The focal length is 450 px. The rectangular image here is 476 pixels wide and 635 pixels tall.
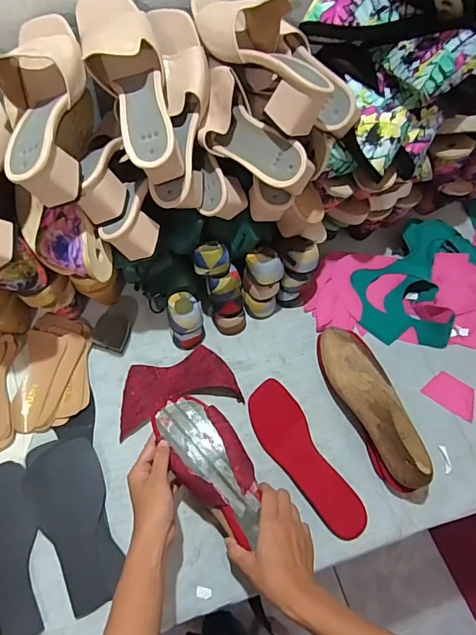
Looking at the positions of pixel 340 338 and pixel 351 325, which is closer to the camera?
pixel 340 338

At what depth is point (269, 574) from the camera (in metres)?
0.47

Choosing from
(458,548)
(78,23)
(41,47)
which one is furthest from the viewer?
(458,548)

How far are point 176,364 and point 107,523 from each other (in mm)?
240

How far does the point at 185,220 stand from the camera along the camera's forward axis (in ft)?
2.06

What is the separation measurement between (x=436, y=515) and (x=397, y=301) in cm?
32.4

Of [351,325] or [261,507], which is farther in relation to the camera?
[351,325]

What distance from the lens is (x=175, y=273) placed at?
719 millimetres

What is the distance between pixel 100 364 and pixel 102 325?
65 millimetres

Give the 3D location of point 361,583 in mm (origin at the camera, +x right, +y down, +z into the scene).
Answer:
(335, 723, 1211)

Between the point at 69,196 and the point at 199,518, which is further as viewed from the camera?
the point at 199,518

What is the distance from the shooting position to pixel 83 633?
0.53 meters

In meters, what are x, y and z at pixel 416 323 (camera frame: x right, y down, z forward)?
(0.290, 0.009, 0.737)

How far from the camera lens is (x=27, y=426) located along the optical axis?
63.2 centimetres

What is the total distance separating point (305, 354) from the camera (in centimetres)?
71.4

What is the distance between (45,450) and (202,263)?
0.35 meters

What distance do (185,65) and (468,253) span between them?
54.9cm

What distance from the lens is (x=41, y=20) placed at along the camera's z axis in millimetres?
524

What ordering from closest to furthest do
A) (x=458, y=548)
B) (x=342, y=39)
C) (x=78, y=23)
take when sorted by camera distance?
(x=78, y=23), (x=342, y=39), (x=458, y=548)

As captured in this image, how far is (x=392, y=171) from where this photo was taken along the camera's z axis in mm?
642

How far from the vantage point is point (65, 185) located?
0.47m

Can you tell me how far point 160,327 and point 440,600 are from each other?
110.8 cm

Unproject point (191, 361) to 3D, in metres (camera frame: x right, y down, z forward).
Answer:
(-0.071, 0.068, 0.676)
